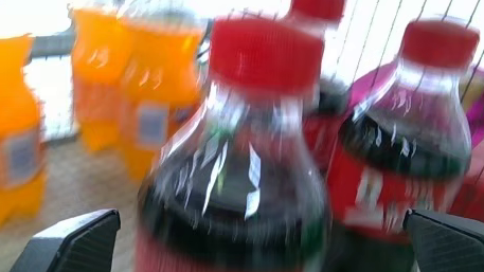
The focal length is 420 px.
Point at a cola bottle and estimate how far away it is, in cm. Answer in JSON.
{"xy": [227, 233], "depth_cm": 11.9}
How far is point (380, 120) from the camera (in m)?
0.19
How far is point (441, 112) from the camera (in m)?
0.19
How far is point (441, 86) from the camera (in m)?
0.19
